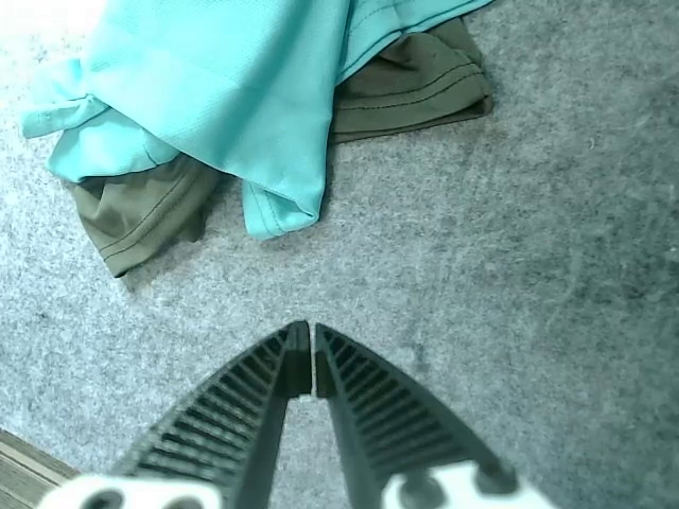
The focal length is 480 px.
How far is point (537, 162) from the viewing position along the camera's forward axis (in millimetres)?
226

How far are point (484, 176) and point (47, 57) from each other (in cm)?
27.7

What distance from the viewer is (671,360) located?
20.9 centimetres

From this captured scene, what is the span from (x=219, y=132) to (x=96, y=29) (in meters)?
0.08

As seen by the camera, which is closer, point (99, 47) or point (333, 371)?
point (333, 371)

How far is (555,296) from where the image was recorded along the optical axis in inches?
8.73

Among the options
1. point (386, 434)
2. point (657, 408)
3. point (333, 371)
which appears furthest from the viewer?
point (657, 408)

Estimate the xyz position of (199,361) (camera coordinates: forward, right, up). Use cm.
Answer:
(26.8, -7.7, -5.9)

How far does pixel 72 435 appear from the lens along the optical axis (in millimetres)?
287

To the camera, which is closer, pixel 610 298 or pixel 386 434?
pixel 386 434

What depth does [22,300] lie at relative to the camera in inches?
11.86

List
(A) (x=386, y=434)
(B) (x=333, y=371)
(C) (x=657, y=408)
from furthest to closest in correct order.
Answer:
(C) (x=657, y=408) > (B) (x=333, y=371) > (A) (x=386, y=434)

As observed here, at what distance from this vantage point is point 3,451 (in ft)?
3.85

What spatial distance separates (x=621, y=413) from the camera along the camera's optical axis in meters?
0.21

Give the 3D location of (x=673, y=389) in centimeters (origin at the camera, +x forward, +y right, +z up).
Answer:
(20.9, 14.6, -5.9)

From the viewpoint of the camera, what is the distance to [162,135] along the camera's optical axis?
22.4cm

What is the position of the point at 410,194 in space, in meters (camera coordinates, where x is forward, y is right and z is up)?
(0.241, 0.036, 0.031)

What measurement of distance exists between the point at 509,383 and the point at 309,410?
0.10 meters

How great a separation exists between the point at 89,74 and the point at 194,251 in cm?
10.2

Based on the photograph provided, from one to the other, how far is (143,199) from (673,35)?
26.3cm

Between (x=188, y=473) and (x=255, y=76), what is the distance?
0.601 feet

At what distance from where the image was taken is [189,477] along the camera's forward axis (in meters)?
0.08

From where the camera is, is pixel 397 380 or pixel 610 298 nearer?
pixel 397 380
